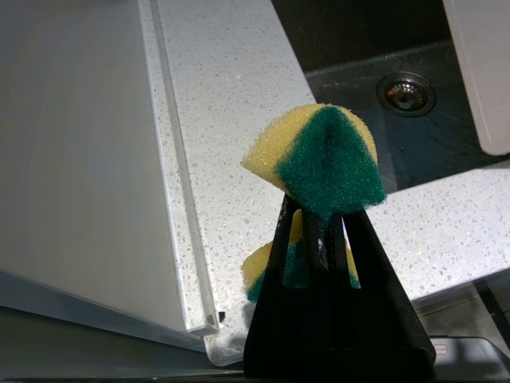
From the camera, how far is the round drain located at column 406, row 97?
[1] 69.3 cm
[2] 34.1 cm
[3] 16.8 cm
[1]
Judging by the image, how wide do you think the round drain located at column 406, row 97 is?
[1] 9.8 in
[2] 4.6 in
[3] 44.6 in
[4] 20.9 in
[2]
